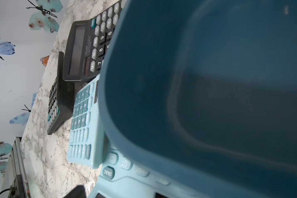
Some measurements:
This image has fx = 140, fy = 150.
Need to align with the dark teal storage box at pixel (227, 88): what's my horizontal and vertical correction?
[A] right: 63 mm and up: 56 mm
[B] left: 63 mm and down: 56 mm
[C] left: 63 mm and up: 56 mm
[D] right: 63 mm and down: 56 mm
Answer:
[A]
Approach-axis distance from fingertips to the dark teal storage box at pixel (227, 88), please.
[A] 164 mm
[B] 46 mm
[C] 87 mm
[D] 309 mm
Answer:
[B]
